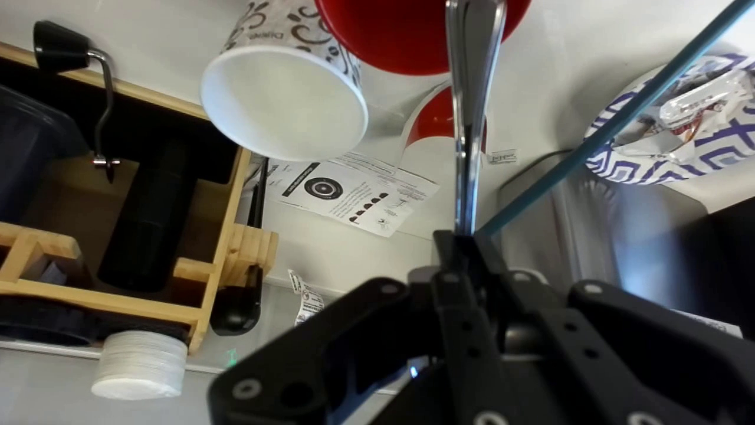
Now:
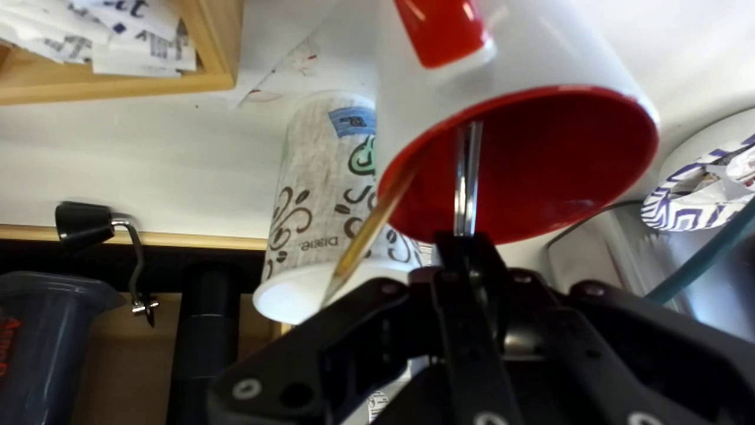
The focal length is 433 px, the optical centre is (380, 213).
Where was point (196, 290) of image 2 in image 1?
[159, 151]
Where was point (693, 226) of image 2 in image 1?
[629, 179]
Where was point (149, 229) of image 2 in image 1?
[123, 78]
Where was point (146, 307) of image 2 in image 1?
[107, 162]
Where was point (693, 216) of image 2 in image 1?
[631, 169]
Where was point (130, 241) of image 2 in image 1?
[103, 83]
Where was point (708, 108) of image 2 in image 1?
[652, 48]
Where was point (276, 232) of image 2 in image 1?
[232, 32]
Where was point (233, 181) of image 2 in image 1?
[209, 34]
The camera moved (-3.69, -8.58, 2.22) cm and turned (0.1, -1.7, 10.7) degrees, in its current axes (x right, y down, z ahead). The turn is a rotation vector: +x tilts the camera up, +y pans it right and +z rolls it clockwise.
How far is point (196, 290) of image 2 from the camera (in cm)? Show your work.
Match in image 1: (159, 151)
Lens distortion: small
Corrected for the turn = (159, 151) rotated by (-0.1, 1.7, -10.7) degrees = (167, 193)
Disparity in y = 193 - 290 = -97 px
Pixels from centre = 193 - 213 = -20 px
Depth = (focal length · move down - pixels from centre · move ahead) / disparity = (433 · (-8.58) - (-20) · 2.22) / (-97) = (-3715.14 - (-44.4)) / (-97) = -3670.74 / (-97) = 37.8 cm
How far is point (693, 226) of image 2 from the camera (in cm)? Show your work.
Match in image 1: (629, 179)
Lens distortion: small
Corrected for the turn = (629, 179) rotated by (-0.1, 1.7, -10.7) degrees = (635, 132)
Disparity in y = 132 - 226 = -94 px
Pixels from centre = 132 - 213 = -81 px
Depth = (focal length · move down - pixels from centre · move ahead) / disparity = (433 · (-8.58) - (-81) · 2.22) / (-94) = (-3715.14 - (-179.82)) / (-94) = -3535.32 / (-94) = 37.6 cm
